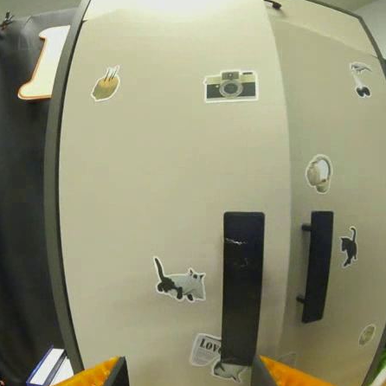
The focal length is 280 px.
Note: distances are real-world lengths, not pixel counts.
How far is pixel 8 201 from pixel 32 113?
27.7 centimetres

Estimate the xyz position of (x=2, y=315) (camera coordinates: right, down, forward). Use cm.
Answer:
(-53.8, 35.7, 56.5)

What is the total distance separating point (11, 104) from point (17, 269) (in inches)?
20.59

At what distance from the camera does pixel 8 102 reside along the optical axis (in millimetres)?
620

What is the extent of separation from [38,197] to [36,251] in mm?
164

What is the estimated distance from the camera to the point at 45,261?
0.641 meters

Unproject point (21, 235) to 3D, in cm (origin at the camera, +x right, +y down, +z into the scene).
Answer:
(-45.5, 10.9, 62.4)

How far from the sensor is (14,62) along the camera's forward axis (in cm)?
61.9

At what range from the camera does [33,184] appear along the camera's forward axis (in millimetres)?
644

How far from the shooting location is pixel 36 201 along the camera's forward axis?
64.6 centimetres

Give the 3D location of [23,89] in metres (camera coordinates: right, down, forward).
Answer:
(-0.448, -0.345, 0.605)

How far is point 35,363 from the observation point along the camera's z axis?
58.3 cm

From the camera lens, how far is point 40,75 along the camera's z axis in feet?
2.030

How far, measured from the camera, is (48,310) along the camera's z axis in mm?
627

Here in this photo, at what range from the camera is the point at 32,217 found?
64.0 centimetres
